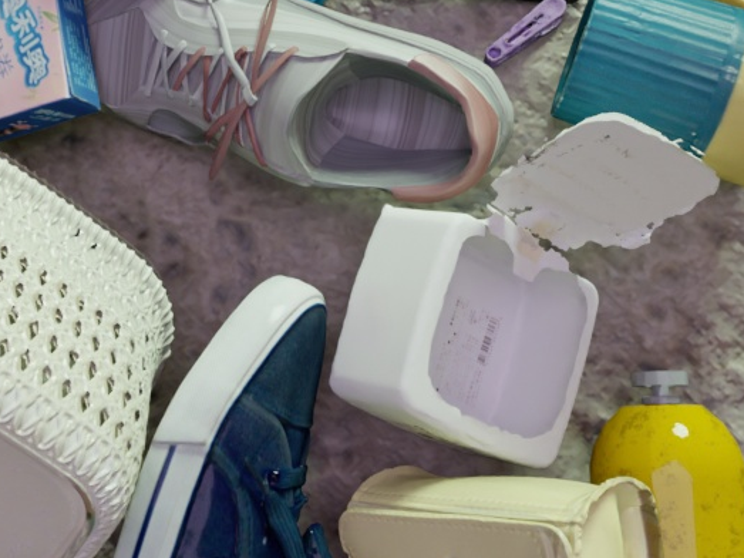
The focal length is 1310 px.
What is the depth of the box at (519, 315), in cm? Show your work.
Opposite edges: (612, 112), (418, 433)
Actual span ≈ 17.0 cm
Apparent span = sqrt((612 - 418)^2 + (433 - 112)^2) = 375 px
Depth = focal length * actual span / apparent span = 1310 * 17.0 / 375 = 59.4 cm
